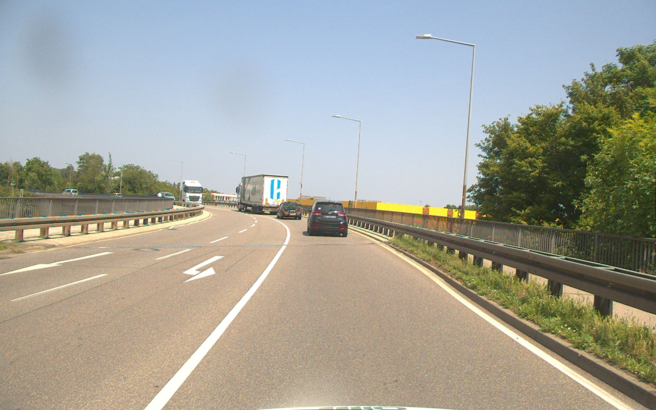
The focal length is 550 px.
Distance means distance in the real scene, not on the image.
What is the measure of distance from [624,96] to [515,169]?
5269 mm

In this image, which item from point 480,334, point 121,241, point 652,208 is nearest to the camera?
point 480,334

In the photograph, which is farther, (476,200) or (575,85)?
(476,200)

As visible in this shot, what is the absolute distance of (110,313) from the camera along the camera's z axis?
24.5ft

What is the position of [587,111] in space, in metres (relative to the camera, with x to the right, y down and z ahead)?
(9.09, -3.05, 19.70)

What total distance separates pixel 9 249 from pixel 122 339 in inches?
395

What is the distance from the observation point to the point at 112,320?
7.05m

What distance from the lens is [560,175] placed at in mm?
21043

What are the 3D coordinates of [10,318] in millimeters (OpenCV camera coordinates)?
(-4103, 1413, 7014)

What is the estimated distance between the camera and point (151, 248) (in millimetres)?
17115

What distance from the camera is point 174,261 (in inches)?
544

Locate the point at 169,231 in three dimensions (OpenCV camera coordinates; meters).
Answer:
(-7.54, 1.32, 25.42)

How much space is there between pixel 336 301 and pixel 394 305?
36.3 inches

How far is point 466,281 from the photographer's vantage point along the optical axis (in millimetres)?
10161

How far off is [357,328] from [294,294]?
2680mm

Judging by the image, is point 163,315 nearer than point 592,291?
No

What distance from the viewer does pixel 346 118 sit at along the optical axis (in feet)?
162

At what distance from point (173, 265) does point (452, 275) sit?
254 inches

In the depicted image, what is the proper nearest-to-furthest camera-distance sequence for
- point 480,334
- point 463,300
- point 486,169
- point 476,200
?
point 480,334
point 463,300
point 486,169
point 476,200

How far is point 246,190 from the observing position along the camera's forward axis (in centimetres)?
6534

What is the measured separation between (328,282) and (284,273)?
153cm

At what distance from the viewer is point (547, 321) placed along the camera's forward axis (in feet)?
21.7

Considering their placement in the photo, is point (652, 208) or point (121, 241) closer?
point (652, 208)
